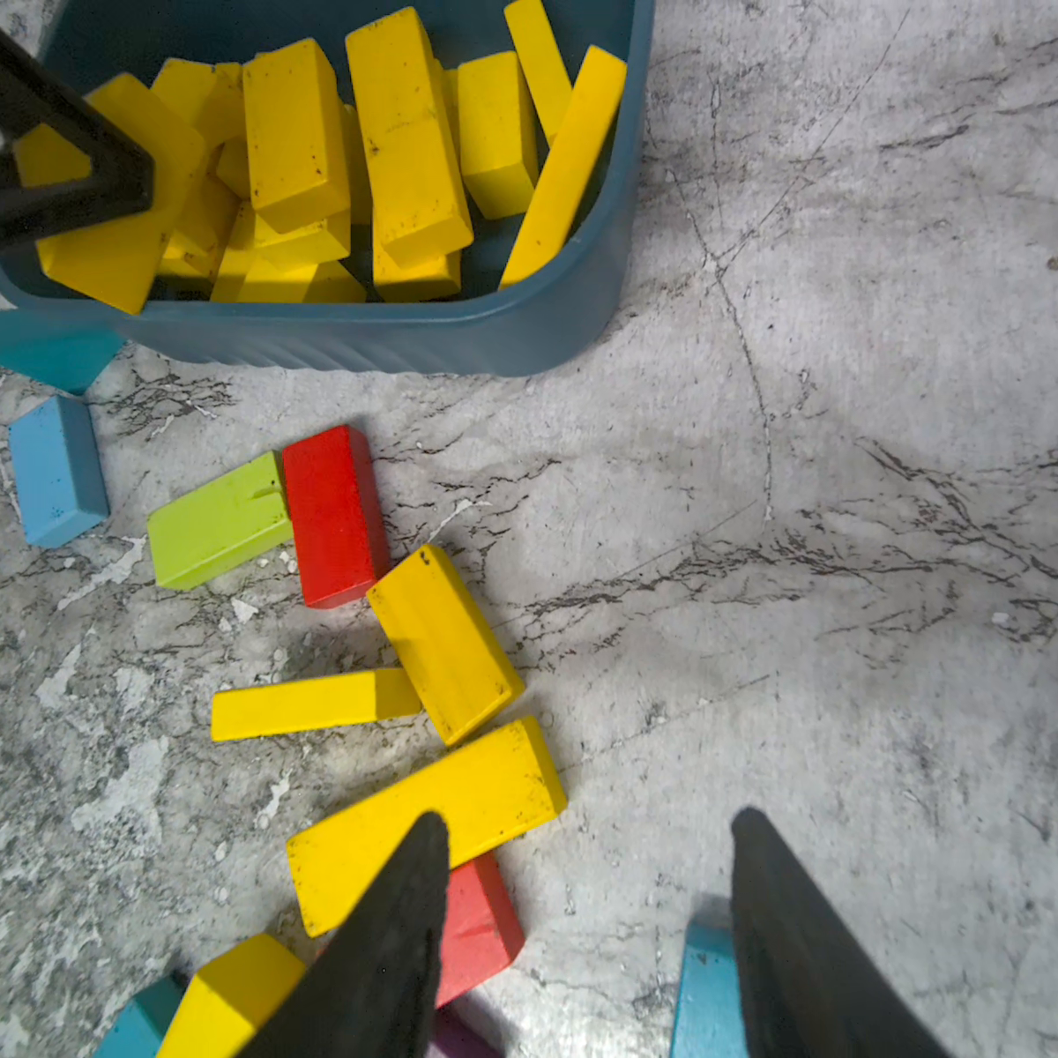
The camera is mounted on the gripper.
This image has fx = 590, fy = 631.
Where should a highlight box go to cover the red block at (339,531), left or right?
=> left
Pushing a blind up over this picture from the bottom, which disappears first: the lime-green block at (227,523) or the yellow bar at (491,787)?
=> the yellow bar
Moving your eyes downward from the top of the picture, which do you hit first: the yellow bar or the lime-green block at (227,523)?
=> the lime-green block
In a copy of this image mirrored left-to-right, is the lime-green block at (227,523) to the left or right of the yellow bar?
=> right
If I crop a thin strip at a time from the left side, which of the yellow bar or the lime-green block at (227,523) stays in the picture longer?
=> the yellow bar
